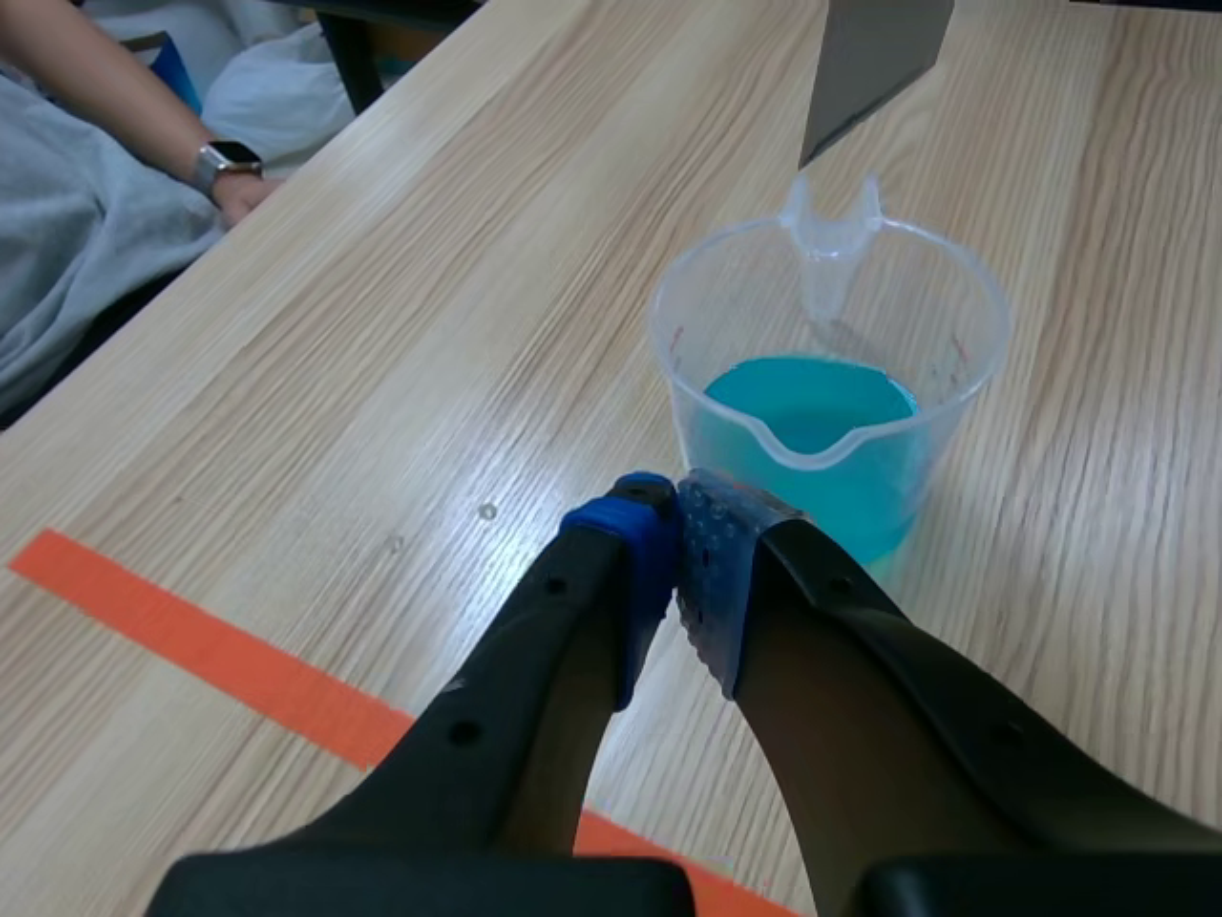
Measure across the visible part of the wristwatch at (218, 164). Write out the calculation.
True size ~ 5.7 cm
Opposite edges: (194, 175), (252, 151)
Size in the image = sqrt((252 - 194)**2 + (175 - 151)**2) = 63 px
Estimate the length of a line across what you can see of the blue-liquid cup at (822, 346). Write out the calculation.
True size ~ 8.9 cm
Opposite edges: (675, 264), (956, 422)
Size in the image = sqrt((956 - 675)**2 + (422 - 264)**2) = 322 px
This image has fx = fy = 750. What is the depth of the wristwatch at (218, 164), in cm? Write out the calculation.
Distance from the camera = focal length * true size / size in the image = 750 * 5.7 / 63 = 67.9 cm
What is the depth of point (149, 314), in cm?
36.8
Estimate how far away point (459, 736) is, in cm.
6.6
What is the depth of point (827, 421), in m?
0.258
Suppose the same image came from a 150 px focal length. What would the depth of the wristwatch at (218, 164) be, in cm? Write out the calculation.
Distance from the camera = focal length * true size / size in the image = 150 * 5.7 / 63 = 13.6 cm
